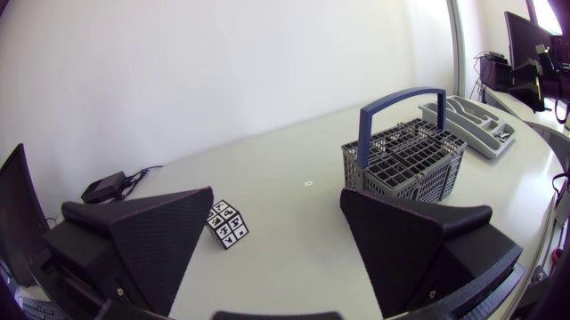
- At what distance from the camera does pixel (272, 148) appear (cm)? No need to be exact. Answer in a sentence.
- The depth of pixel (272, 148) is 67 centimeters.
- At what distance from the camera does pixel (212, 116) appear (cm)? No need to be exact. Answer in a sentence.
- The depth of pixel (212, 116) is 74 centimeters.
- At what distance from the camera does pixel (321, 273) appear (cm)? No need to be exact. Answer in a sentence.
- The depth of pixel (321, 273) is 26 centimeters.
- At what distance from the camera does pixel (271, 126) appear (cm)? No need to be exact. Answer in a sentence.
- The depth of pixel (271, 126) is 81 centimeters.
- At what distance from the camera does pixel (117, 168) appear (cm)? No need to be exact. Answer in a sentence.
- The depth of pixel (117, 168) is 71 centimeters.
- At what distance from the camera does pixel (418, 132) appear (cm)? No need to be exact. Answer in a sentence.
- The depth of pixel (418, 132) is 33 centimeters.
